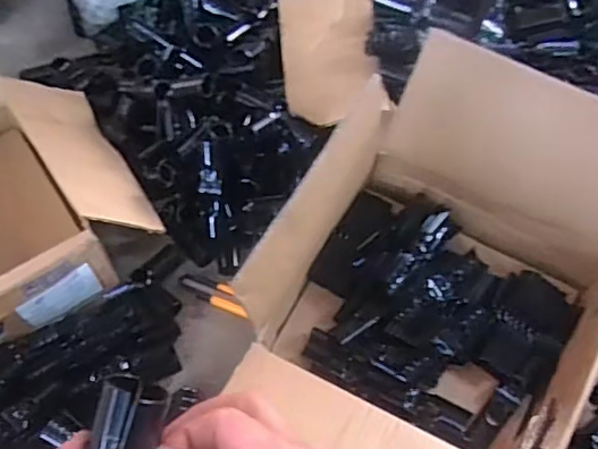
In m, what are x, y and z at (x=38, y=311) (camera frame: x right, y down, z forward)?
(-0.319, 0.107, 0.751)

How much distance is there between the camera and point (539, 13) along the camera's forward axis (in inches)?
37.82

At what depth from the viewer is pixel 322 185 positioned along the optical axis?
661 millimetres

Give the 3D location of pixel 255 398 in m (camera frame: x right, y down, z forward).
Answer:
(-0.024, 0.095, 0.333)

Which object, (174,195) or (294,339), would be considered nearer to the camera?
(294,339)

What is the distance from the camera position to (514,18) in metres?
0.954

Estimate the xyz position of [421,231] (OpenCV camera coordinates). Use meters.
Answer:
(0.148, 0.014, 0.801)

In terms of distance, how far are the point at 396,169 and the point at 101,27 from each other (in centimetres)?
60.2

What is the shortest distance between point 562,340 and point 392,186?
0.937 ft

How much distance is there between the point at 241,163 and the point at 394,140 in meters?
0.209

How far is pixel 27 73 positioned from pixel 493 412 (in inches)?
35.83

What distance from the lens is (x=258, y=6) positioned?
1.076 m

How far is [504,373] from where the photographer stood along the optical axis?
74.7 centimetres

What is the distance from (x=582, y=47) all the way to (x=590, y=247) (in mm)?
312

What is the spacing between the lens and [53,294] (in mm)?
752

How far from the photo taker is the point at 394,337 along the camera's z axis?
75.6 cm

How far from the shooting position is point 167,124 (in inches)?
35.70

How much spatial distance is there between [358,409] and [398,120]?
0.345 metres

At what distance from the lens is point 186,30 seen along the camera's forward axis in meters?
1.021
